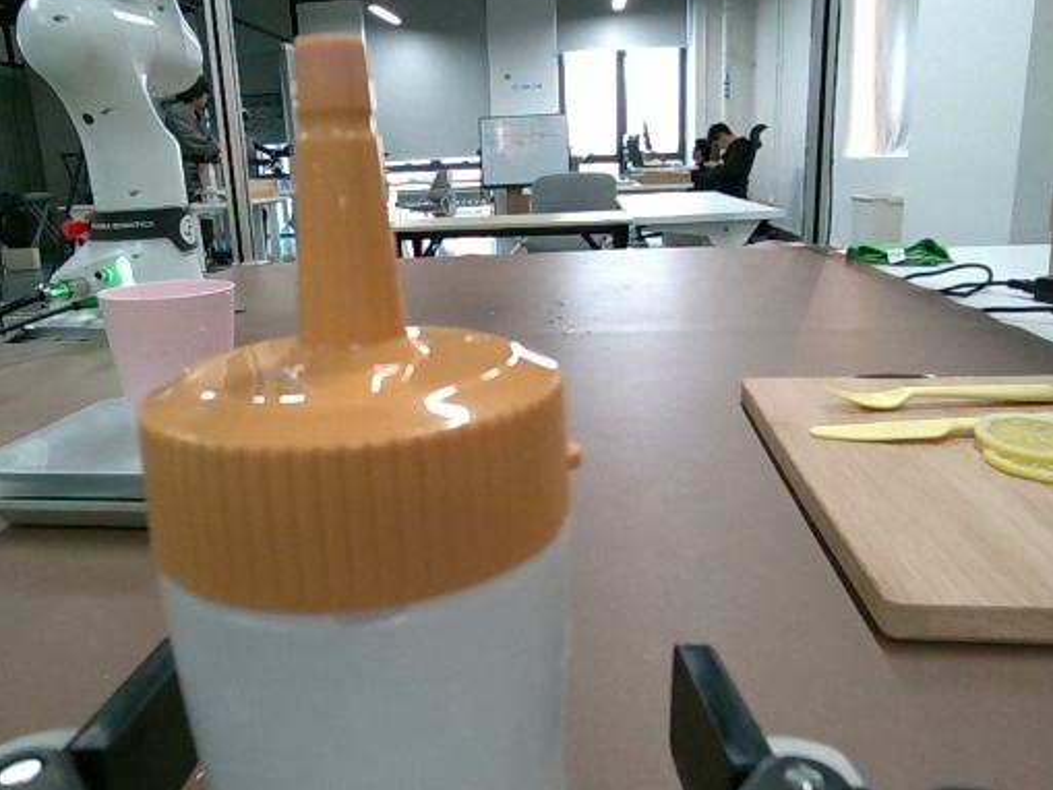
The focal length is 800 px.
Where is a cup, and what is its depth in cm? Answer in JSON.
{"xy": [166, 323], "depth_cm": 44.1}
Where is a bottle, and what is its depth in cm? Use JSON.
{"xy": [358, 476], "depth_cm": 7.9}
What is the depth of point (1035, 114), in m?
2.499
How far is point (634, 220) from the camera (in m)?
2.672
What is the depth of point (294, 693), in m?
0.085
